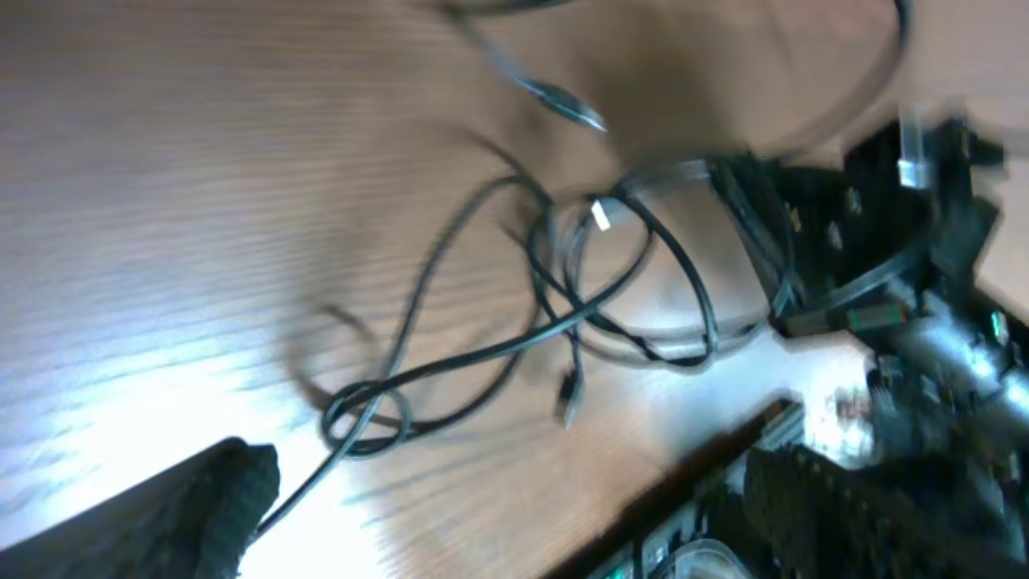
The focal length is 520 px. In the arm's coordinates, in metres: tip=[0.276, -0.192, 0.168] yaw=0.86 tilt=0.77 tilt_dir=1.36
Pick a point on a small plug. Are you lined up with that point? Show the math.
Small plug: at (569, 394)
Spot straight below the gripper: (255, 328)
Gap right in the image ≈ 0.201 m
Gap up in the image ≈ -0.071 m
Image right, in the arm's axes = (cos(yaw), sin(yaw)) = (cos(0.86), sin(0.86)) = (0.652, 0.758)
Image up, in the arm's axes = (-sin(yaw), cos(yaw)) = (-0.758, 0.652)
Move = gap right × image right + gap up × image up = 0.201 × (0.652, 0.758) + (-0.071) × (-0.758, 0.652) = (0.185, 0.106) m
New position = tip + move = (0.276, -0.192) + (0.185, 0.106) = (0.461, -0.086) m
Distance to move = √(0.185² + 0.106²) = 0.213 m
Lined up (within 0.02 m)? 0.213 ≥ 0.02, so no
